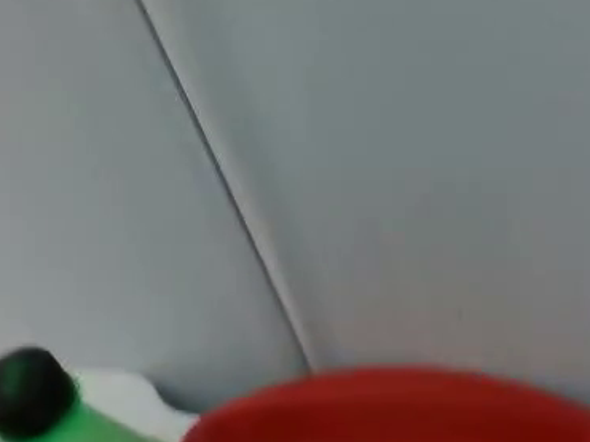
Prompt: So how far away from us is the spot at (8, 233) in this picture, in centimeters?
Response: 60

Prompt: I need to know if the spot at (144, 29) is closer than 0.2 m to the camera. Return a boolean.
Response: False

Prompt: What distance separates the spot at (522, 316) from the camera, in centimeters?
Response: 49

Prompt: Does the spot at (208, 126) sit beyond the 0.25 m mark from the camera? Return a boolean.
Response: True

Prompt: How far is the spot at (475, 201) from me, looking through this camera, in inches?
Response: 18

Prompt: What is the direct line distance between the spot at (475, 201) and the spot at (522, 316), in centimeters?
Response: 8

